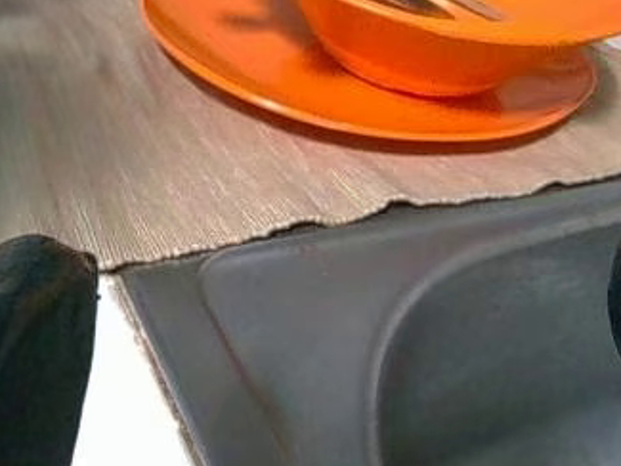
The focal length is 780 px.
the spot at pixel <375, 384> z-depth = 8.6 inches
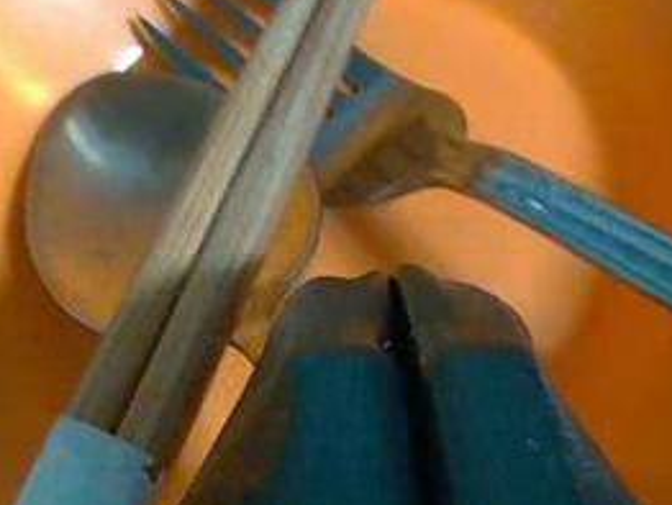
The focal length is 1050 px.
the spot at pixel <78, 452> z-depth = 3.9 inches
